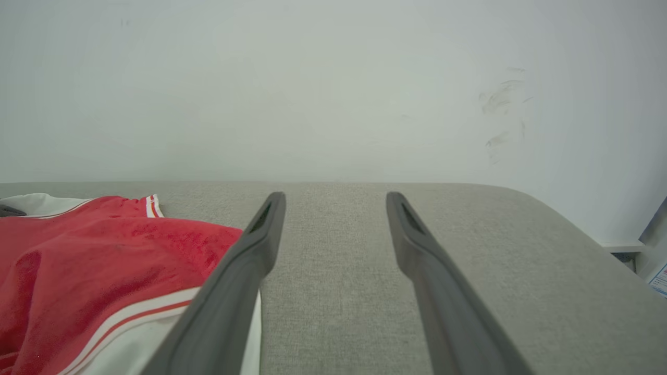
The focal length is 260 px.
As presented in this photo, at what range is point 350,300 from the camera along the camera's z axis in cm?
21.0

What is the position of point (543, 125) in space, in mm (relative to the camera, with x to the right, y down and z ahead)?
(452, -129, 527)

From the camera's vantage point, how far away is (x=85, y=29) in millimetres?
459

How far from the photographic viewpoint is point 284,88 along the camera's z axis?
1.656 ft

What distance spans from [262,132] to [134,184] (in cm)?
25.0

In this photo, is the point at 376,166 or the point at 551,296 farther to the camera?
the point at 376,166

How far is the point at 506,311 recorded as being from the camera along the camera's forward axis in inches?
8.10

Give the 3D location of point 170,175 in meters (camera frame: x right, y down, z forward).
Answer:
(-0.387, -0.024, 0.602)

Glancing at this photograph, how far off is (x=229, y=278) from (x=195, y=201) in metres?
0.319

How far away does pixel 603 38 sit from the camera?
44.4 centimetres

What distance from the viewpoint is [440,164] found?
1.890ft

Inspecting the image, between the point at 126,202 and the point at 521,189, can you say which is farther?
the point at 521,189

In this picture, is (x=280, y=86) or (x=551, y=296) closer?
(x=551, y=296)

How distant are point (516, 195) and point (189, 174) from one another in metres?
0.666

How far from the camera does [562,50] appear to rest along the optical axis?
459mm

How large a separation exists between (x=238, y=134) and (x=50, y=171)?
0.524m

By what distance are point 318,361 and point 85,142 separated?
73.0 centimetres

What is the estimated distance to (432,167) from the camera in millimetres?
580

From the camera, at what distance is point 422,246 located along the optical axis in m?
0.077

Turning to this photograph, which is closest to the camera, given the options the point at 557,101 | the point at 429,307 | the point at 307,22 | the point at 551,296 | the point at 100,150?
the point at 429,307

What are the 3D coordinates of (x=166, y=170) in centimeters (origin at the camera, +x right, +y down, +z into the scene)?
(-39.4, -3.6, 59.7)

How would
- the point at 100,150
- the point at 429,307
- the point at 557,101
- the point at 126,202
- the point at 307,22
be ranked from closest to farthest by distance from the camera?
the point at 429,307 < the point at 126,202 < the point at 307,22 < the point at 557,101 < the point at 100,150

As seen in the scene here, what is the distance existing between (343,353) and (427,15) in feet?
1.711
